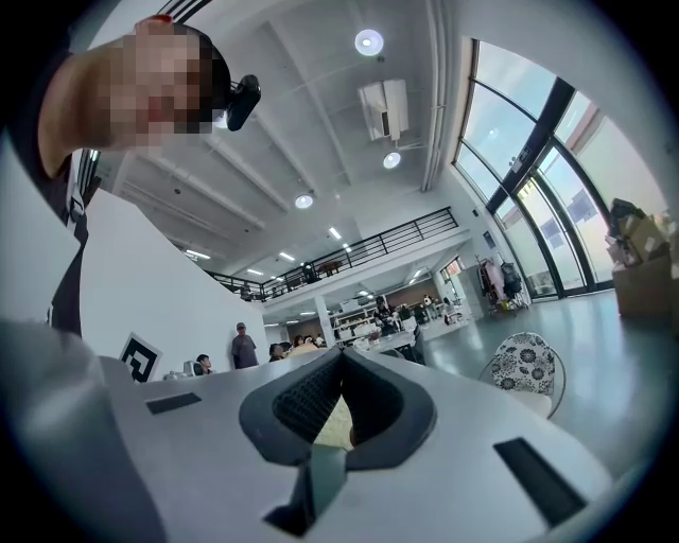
Operator: Check if the spot at pixel (281, 213) is closer to camera than the spot at pixel (406, 241).
Robot: No
Operator: What's the distance from my viewpoint to the spot at pixel (275, 139)?
Robot: 11.1 ft
Operator: Is it the case that the spot at pixel (427, 286) lies farther from the camera than the spot at pixel (250, 185)?
Robot: Yes
Operator: Camera distance of the spot at pixel (453, 145)?
Robot: 10.2 ft
